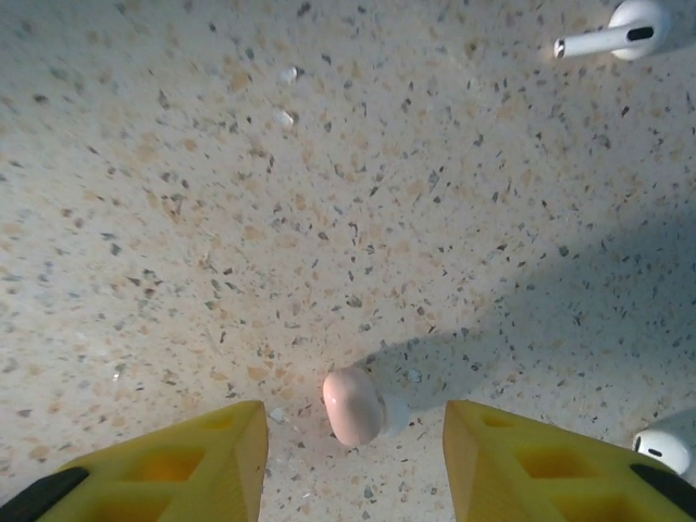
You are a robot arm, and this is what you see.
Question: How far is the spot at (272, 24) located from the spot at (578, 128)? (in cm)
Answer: It's about 9.5 centimeters.

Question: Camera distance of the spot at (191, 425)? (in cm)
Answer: 7.8 centimeters or so.

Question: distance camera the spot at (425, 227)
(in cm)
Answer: I'd estimate 12.2 centimeters.

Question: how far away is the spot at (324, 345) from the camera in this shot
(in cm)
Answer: About 12.0 centimeters from the camera.

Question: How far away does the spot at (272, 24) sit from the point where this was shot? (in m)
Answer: Looks like 0.105 meters.

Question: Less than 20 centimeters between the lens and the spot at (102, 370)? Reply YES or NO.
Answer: YES.

